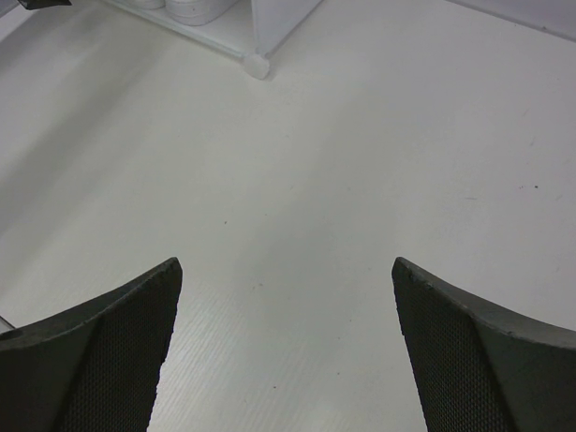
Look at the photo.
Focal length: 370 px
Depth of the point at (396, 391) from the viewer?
That's 13.0 inches.

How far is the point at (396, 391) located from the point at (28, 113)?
Roughly 22.2 inches.

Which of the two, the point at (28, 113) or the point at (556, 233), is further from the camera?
The point at (28, 113) lies farther out.

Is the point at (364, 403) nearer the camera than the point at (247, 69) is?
yep

